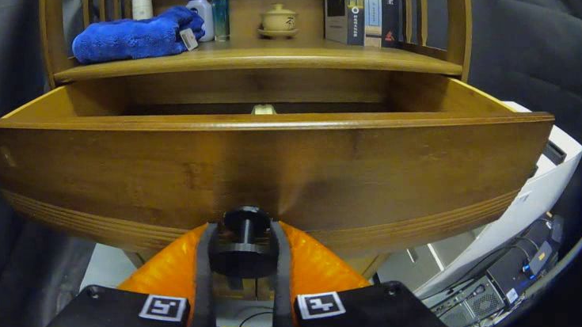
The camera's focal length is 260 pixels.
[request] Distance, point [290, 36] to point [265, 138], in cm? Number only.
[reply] 48.4
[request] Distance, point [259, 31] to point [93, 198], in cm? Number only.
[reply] 52.3
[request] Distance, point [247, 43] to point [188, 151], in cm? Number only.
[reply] 35.8
